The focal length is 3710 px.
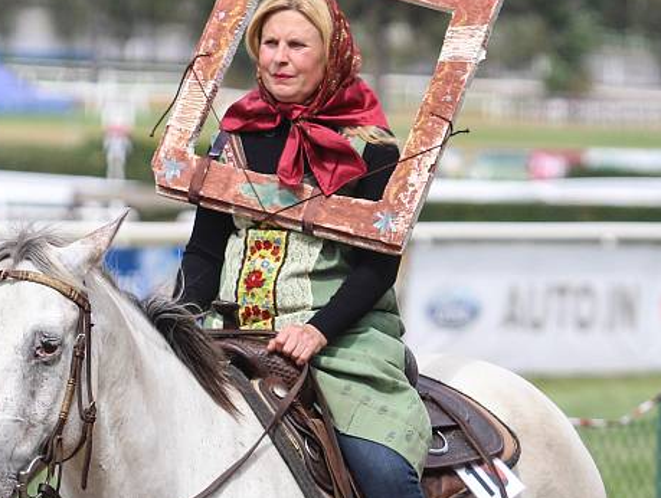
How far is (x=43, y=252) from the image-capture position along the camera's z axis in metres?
7.80

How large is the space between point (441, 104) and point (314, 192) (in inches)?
18.3

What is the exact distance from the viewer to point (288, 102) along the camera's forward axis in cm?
943

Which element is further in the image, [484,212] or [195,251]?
[484,212]

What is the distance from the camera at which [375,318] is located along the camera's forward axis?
9534mm

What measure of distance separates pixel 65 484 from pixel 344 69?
1.58 meters

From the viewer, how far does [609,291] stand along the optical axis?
34336 mm

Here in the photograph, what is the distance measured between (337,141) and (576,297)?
81.9 feet

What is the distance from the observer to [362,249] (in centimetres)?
934

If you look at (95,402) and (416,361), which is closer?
(95,402)

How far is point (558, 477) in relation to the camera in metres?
10.7

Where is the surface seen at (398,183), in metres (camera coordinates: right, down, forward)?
(0.17, -0.16, 9.21)

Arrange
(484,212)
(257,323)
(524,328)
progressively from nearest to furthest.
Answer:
1. (257,323)
2. (524,328)
3. (484,212)

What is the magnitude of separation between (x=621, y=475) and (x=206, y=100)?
11990 millimetres

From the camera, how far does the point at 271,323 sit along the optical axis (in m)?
9.47

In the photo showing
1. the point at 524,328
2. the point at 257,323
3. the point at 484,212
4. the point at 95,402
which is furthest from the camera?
the point at 484,212

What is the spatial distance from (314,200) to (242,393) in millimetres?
509

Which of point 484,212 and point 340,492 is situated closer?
point 340,492

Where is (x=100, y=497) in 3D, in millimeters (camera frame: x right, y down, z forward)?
(-514, 554, 8273)

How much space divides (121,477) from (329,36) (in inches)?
59.3

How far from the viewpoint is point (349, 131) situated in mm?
9423

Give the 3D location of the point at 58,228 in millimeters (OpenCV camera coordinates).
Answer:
(-613, -47, 8351)

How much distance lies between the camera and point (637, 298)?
34653 mm
